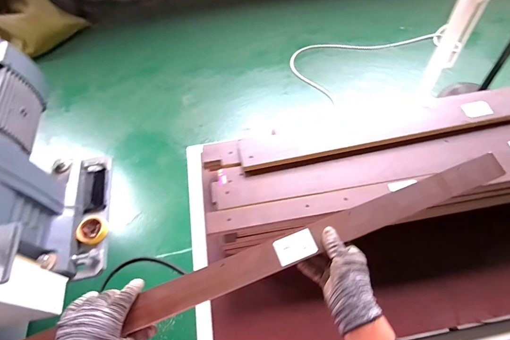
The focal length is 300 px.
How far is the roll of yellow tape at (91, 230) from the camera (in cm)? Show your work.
Edge pixels: (75, 231), (108, 231)
Physical size: about 11.2 cm
Apparent size = 108 - 75 = 33 px
Distance = focal length * physical size / apparent size = 300 * 11.2 / 33 = 101.8 cm
